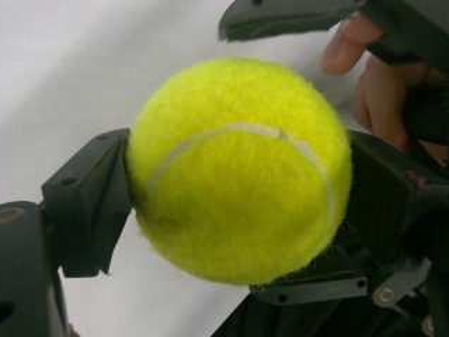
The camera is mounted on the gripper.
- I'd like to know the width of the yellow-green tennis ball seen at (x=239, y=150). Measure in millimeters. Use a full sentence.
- From the image, the width of the yellow-green tennis ball seen at (x=239, y=150) is estimated at 65 mm.
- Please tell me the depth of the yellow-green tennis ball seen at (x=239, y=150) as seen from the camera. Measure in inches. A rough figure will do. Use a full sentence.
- From where the picture was taken, the yellow-green tennis ball seen at (x=239, y=150) is about 3 in away.
